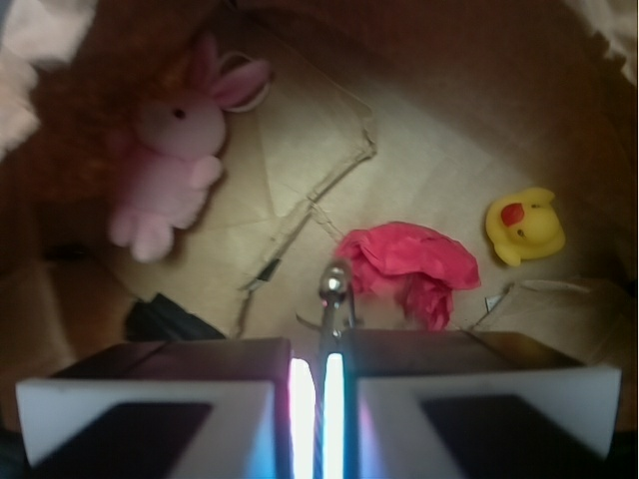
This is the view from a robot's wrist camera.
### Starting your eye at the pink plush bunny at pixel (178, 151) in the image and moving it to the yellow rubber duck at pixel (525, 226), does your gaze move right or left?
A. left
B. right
B

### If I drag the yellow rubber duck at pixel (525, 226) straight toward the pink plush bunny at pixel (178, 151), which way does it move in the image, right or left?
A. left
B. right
A

